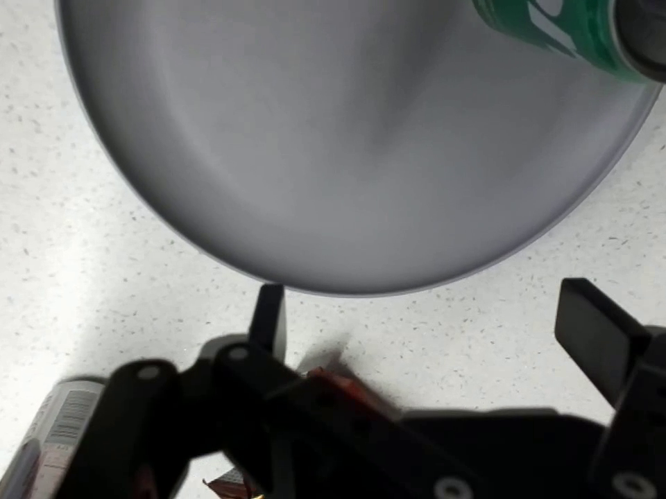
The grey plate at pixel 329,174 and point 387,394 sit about 17.8 cm from each other.
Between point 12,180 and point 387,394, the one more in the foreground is point 12,180.
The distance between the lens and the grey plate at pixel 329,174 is 26.2 cm.
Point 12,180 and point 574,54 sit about 26.0 cm from each other.
